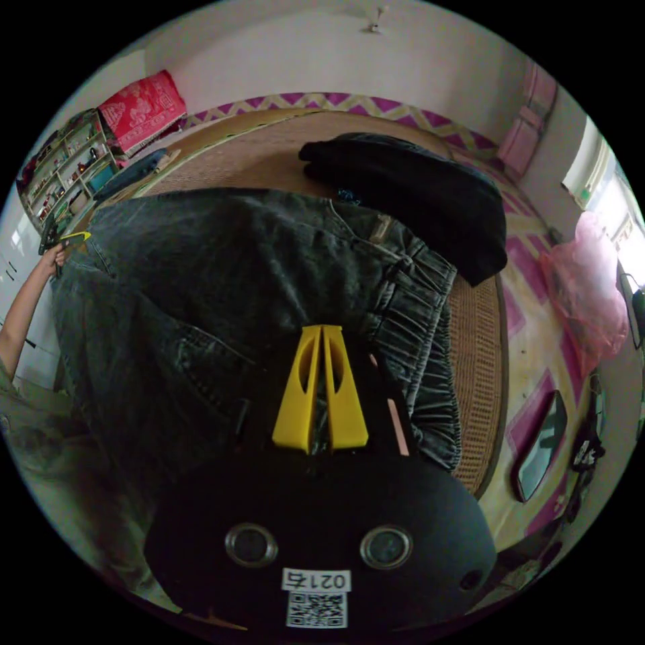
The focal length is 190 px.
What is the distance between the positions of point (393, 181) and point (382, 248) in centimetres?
13.5

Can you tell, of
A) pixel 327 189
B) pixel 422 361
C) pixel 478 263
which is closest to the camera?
pixel 422 361

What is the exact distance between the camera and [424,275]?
0.19m

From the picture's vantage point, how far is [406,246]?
0.21m

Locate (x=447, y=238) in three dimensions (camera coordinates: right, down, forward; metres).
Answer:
(0.176, -0.124, 0.223)

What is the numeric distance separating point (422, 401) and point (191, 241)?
36.7cm

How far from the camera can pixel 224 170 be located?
37.4cm

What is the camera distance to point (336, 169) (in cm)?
26.9

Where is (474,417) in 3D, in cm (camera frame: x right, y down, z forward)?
(17.5, 10.6, 16.6)

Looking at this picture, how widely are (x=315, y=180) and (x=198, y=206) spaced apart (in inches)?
9.48

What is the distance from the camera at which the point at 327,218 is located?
23.8cm

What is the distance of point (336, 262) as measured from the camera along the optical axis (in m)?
0.20

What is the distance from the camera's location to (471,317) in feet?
0.71

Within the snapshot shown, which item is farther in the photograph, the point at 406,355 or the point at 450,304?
the point at 450,304

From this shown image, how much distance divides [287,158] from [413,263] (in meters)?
0.47

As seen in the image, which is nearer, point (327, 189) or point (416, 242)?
point (416, 242)

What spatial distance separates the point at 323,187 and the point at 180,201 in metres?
0.32

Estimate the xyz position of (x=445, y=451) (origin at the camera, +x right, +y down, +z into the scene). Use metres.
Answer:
(0.110, 0.113, 0.130)

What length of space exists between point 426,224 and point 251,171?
0.43 metres

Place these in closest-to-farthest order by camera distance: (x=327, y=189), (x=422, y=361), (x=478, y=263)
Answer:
(x=422, y=361) → (x=478, y=263) → (x=327, y=189)

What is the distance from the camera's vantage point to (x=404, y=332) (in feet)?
0.55

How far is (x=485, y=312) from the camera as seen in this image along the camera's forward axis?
0.724 feet

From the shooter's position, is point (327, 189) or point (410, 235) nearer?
point (410, 235)
